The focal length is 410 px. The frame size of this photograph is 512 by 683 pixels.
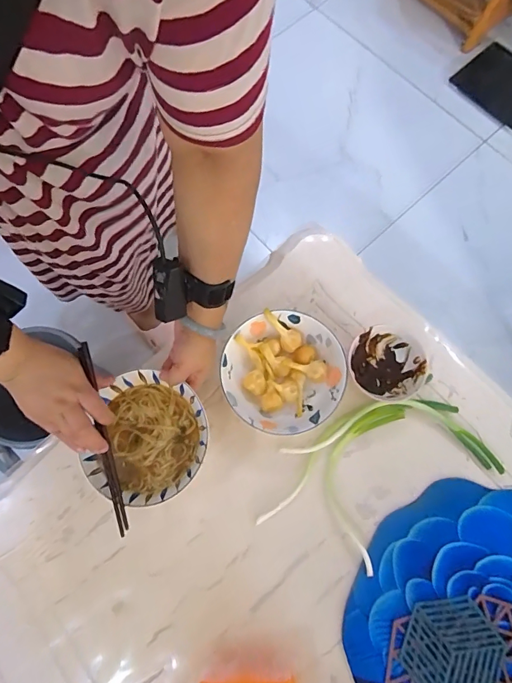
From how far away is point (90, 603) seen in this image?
1.826 ft

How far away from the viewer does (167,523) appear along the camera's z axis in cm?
57.6

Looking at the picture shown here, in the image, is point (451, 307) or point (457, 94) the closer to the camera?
point (451, 307)

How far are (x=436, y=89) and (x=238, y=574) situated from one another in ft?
5.300

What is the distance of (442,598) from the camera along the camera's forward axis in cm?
55.5

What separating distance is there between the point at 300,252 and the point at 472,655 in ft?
2.058

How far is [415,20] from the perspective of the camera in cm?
150.5

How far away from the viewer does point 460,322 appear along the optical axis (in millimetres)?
1234

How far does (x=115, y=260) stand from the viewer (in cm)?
70.2

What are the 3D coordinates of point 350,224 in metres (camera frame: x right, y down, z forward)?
(0.292, -0.361, 1.255)

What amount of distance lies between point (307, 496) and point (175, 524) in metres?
0.190

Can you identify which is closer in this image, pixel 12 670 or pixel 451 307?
pixel 12 670

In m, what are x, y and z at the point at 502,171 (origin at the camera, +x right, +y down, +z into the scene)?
(0.794, -0.547, 1.311)

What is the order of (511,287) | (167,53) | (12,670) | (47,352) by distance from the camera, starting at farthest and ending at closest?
(511,287) > (12,670) > (47,352) > (167,53)

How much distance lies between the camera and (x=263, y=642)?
542 millimetres

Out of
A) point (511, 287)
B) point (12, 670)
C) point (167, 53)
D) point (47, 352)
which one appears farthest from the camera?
point (511, 287)

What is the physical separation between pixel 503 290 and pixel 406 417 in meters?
0.848

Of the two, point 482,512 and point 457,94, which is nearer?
point 482,512

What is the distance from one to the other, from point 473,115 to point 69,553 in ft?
5.453

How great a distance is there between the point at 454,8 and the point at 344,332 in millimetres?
1528

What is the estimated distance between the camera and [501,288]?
122.9 centimetres

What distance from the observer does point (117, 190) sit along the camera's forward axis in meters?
0.563

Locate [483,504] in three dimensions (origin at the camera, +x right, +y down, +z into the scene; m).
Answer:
(0.324, 0.233, 0.581)
